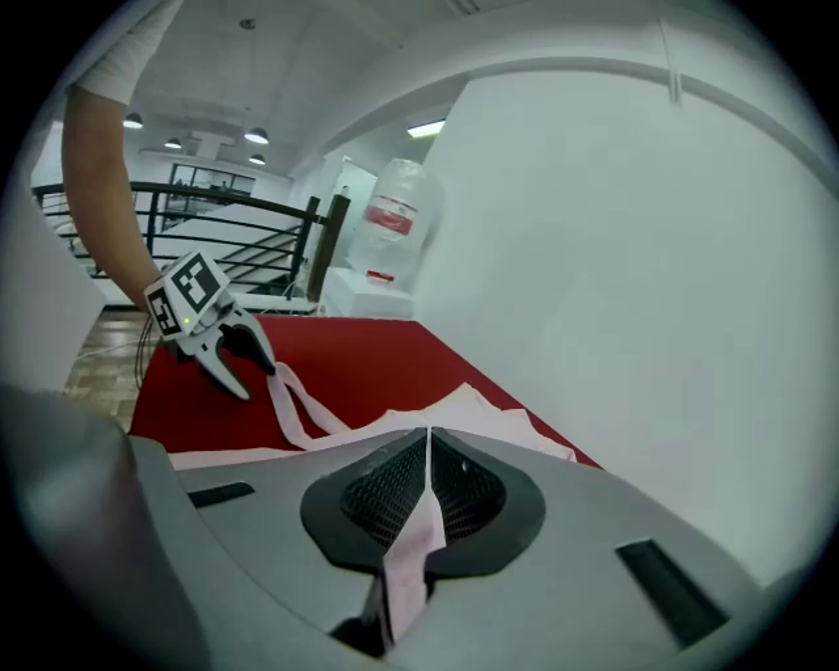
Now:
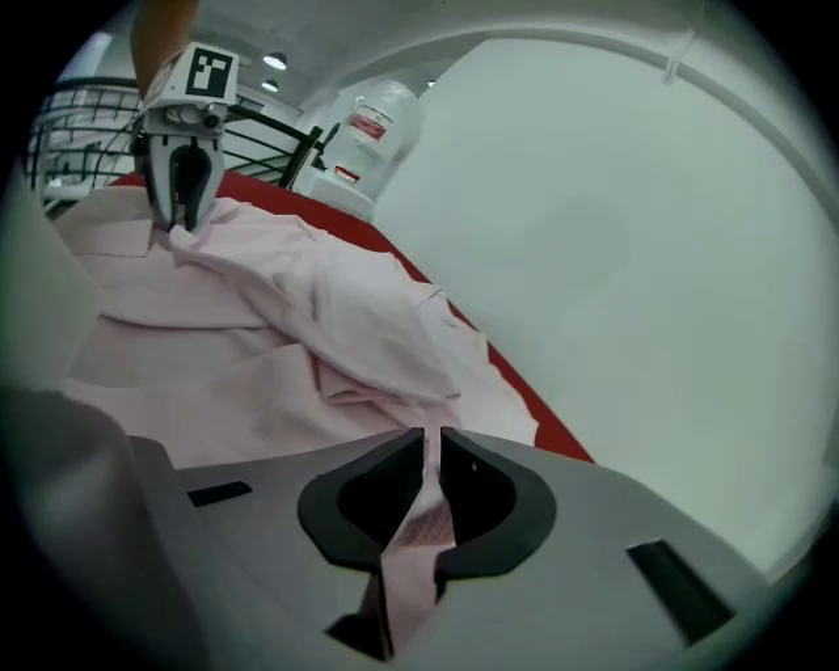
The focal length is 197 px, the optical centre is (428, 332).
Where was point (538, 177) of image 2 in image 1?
[592, 265]
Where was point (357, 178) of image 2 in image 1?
[391, 279]
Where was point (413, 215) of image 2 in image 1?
[462, 312]
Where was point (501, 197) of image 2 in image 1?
[558, 292]
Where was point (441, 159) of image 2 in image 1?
[476, 244]
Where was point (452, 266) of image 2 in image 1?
[520, 370]
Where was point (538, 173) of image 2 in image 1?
[591, 260]
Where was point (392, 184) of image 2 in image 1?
[426, 273]
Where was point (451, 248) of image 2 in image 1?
[515, 351]
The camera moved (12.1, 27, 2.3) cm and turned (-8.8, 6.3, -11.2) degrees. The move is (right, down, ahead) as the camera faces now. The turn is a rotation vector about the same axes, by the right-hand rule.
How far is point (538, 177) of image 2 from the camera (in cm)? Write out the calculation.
Match in image 1: (592, 265)
Lens distortion: too large to triangulate
Depth by eye: about 42.5 cm
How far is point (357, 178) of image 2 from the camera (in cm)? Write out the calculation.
Match in image 1: (391, 279)
Lens distortion: too large to triangulate
Depth by eye: about 64.6 cm
